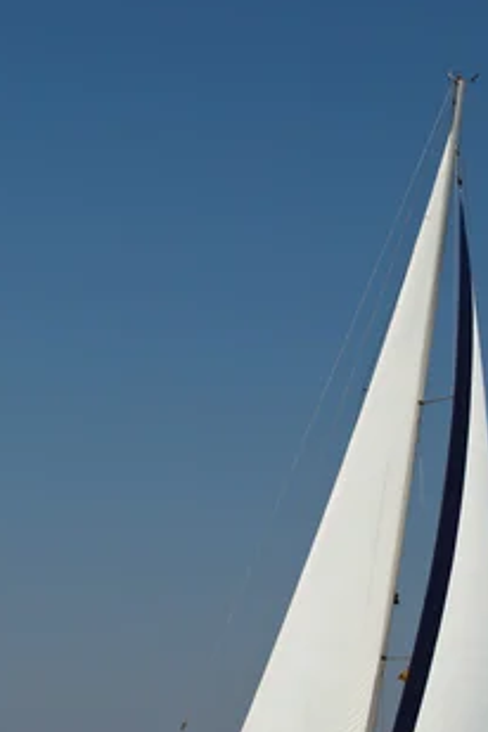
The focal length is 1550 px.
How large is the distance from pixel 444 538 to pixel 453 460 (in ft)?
5.29

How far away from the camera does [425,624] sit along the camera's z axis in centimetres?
2985

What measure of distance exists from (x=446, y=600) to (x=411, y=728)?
260cm

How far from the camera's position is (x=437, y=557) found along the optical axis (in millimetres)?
30383

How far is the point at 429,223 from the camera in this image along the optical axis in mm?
31638

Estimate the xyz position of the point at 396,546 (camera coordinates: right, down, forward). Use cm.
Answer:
(300, 353, 3014)

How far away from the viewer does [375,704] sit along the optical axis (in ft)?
97.4

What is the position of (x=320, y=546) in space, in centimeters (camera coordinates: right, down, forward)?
(154, 360, 3074)

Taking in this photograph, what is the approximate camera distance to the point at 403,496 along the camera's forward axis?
3024 cm

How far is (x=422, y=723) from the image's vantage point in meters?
29.2

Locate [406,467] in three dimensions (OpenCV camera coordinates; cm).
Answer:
(320, 201, 3038)

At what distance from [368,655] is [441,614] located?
64.3 inches

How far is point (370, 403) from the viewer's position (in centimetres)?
3107

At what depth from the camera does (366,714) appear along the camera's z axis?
29.6 meters

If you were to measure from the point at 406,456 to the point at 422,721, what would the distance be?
518 centimetres

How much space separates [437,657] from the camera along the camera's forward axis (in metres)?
29.6

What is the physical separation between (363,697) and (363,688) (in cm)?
18

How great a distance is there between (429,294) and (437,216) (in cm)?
169
